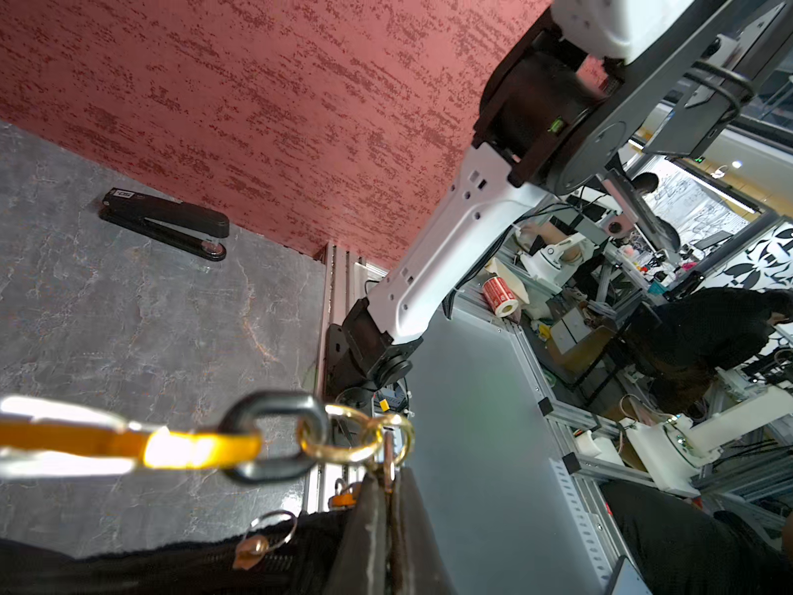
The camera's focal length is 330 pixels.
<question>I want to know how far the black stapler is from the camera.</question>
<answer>The camera's distance to the black stapler comes out to 17.2 in.</answer>
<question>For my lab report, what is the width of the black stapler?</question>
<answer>The black stapler measures 2.1 in across.</answer>
